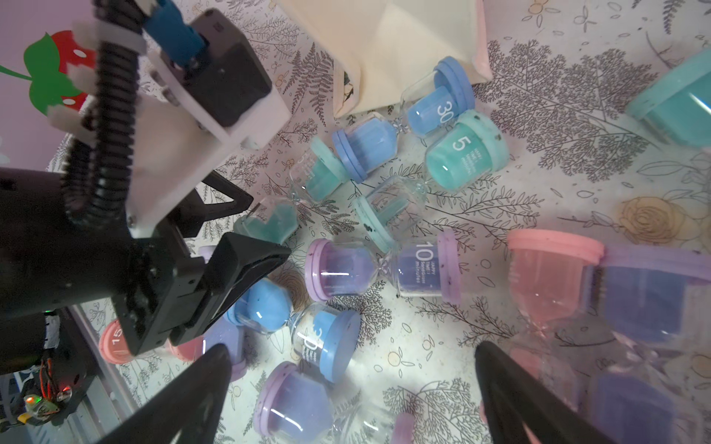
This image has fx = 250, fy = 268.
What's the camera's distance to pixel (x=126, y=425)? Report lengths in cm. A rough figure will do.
6 cm from the camera.
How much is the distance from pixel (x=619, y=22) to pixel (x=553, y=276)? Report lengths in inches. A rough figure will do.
7 in
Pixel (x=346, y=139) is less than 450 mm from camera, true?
Yes.
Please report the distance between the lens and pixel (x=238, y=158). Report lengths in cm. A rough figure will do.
Approximately 28 cm.
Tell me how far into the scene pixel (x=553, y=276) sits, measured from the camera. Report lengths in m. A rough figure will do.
0.13 m.
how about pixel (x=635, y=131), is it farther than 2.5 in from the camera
Yes.
